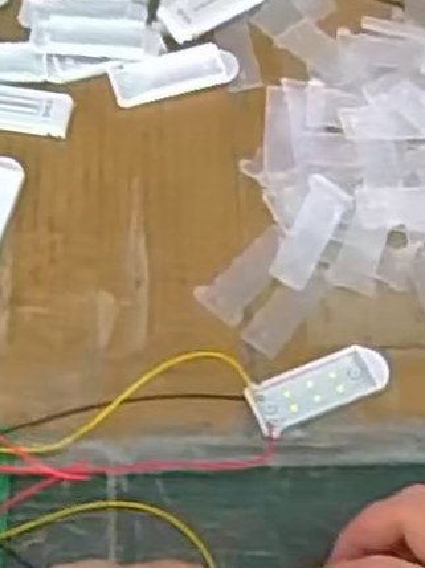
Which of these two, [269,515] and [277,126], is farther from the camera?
[277,126]

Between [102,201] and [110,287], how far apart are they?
1.58 inches

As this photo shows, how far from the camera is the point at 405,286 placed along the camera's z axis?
0.408 m

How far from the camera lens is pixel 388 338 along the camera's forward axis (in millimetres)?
398

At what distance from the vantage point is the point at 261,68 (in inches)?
17.68

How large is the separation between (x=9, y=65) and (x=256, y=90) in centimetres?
11.2

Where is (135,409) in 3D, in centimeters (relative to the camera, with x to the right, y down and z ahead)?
(-2.9, 4.8, 37.1)

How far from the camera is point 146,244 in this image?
40.9cm

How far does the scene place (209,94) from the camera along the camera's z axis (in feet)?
1.456

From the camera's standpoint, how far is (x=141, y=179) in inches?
16.63

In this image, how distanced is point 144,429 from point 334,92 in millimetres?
172

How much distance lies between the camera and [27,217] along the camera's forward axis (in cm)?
40.8

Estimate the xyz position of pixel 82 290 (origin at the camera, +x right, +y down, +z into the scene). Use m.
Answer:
(-0.053, 0.003, 0.398)

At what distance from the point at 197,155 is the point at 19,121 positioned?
0.080 m

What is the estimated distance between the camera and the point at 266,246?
408 mm

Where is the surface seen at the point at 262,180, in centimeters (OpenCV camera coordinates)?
(2.2, -4.4, 41.8)

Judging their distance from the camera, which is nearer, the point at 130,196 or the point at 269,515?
the point at 269,515

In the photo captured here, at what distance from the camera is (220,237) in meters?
0.411

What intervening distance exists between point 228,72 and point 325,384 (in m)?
0.155

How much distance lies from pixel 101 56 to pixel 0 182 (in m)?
0.079
